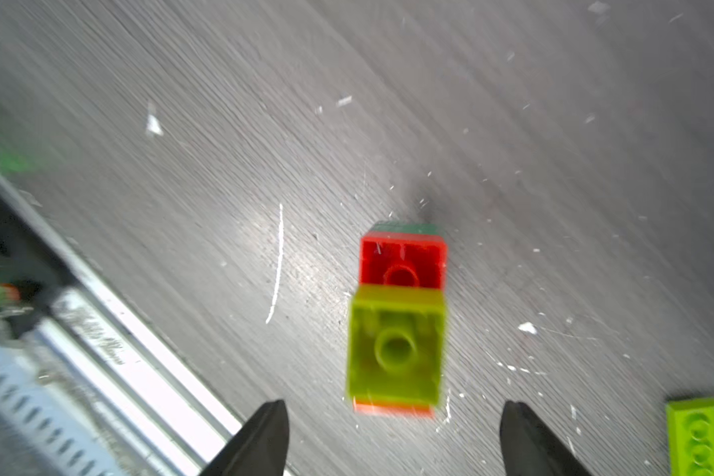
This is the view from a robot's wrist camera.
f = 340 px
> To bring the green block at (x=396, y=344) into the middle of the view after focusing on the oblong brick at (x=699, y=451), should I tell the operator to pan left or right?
left
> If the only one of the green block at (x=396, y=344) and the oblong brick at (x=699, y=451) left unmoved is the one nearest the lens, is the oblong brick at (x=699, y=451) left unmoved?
no
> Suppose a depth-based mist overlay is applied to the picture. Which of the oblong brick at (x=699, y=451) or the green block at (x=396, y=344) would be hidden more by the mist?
the oblong brick
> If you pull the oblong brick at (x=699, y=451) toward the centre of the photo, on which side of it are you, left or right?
left
